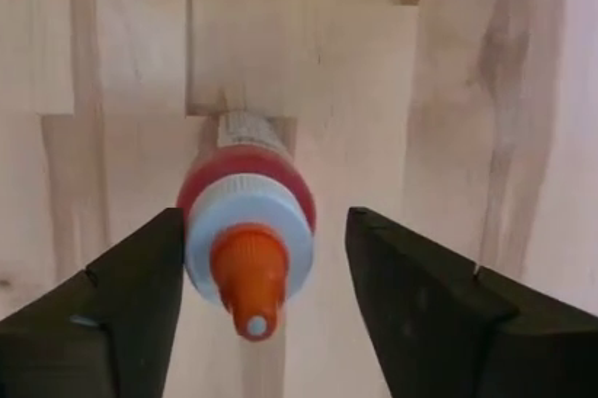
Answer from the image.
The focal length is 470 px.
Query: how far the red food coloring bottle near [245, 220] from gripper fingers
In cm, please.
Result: 1.5 cm away.
